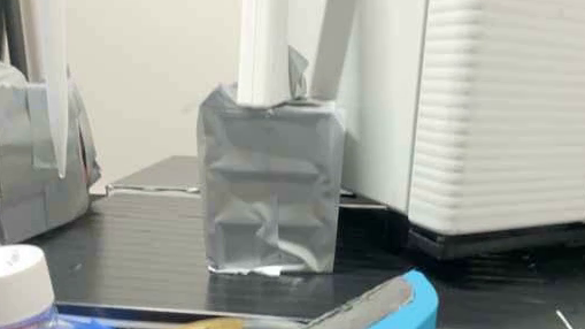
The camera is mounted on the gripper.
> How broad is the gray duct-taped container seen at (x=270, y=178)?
0.091 meters.
